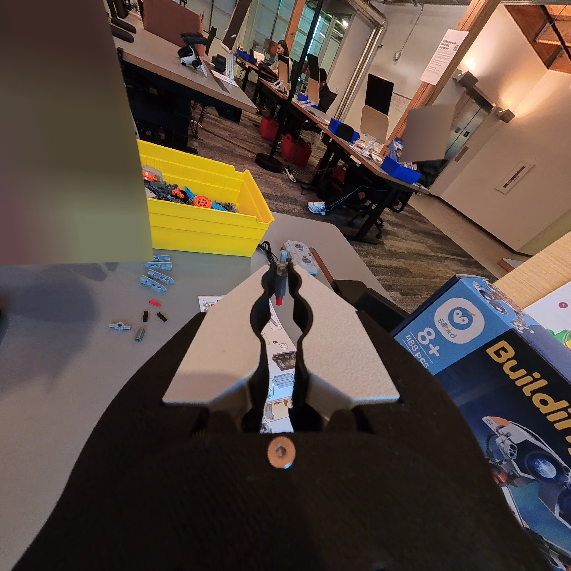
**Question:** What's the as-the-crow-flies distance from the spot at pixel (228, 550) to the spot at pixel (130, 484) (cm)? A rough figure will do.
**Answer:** Approx. 2 cm

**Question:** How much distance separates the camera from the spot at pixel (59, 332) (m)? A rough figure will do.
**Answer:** Approx. 0.27 m

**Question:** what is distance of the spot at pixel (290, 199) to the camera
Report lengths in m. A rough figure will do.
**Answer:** Approx. 2.72 m

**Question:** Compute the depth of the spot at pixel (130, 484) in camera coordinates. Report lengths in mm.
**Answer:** Approx. 46 mm

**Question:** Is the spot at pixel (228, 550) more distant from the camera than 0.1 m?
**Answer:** Nope

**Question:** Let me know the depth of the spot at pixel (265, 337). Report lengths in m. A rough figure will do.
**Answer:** Approx. 0.37 m

